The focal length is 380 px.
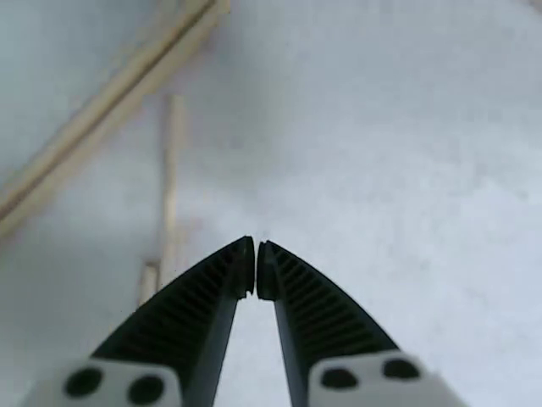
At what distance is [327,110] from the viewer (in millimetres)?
143

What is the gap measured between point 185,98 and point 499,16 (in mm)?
115

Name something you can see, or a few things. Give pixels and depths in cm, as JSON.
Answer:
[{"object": "doubled sticks", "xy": [111, 102], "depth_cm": 14.3}, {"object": "single stick", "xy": [170, 187], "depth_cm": 15.0}]

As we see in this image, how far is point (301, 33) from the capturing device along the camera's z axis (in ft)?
0.45

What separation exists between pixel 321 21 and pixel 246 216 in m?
0.08

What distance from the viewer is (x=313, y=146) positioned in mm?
146

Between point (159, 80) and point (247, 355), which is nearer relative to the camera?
point (159, 80)

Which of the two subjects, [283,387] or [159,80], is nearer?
[159,80]

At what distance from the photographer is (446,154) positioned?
146mm

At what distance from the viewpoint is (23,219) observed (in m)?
0.15

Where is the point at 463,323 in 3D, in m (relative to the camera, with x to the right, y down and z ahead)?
(0.082, 0.052, 0.161)

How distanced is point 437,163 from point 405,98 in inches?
1.08

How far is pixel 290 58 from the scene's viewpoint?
13.9 cm

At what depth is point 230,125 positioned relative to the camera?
14.5cm

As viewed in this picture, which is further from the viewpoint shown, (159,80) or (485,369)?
(485,369)

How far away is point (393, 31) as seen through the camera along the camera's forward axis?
137 mm

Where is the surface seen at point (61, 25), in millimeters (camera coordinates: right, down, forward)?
(-73, -62, 138)
